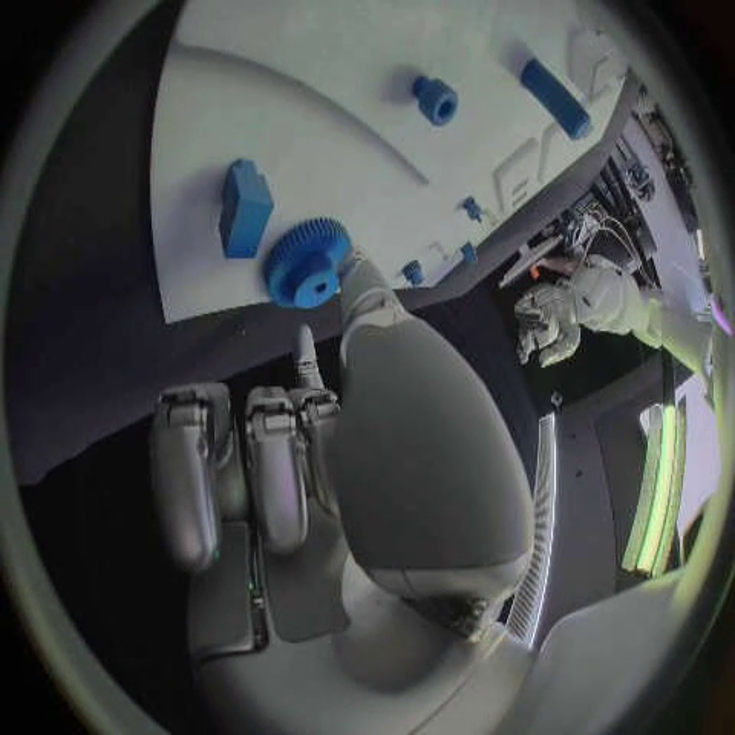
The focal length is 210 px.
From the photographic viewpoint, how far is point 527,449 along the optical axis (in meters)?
1.489

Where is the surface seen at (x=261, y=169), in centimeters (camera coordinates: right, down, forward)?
(-4.0, -6.4, 6.2)

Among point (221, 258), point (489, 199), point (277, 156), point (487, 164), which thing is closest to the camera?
point (277, 156)

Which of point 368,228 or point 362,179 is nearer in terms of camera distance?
point 362,179

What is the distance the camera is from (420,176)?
111 mm

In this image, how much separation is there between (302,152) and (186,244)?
6.0 cm

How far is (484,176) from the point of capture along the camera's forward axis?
0.134 metres

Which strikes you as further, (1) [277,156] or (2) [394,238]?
(2) [394,238]

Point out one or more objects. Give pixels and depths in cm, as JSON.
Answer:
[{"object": "small blue block", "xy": [244, 207], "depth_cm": 5.0}, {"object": "gear", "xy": [307, 265], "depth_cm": 10.9}]

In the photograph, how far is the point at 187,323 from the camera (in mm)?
112

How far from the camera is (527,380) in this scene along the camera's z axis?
79.81 inches

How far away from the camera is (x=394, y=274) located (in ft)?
0.760

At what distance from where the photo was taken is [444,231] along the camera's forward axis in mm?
197

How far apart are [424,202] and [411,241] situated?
0.044 meters

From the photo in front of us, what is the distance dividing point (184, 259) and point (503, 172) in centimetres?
24.0

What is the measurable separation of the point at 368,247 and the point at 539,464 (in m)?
2.371

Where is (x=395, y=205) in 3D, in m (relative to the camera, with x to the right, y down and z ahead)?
(0.024, -0.091, 0.127)

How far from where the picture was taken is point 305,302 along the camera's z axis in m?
0.127
